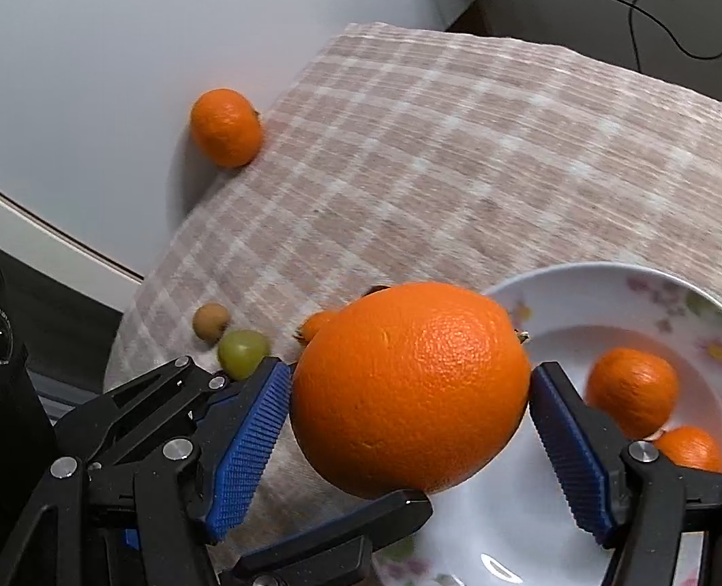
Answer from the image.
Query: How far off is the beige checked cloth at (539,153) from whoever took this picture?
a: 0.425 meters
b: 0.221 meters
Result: b
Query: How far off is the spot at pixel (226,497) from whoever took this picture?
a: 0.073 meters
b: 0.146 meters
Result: a
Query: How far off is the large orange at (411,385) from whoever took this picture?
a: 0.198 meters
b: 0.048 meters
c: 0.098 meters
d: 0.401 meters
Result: c
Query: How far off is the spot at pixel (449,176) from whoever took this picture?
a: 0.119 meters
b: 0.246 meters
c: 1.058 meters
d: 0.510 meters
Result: b
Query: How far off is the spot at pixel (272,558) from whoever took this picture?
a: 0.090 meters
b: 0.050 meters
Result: a
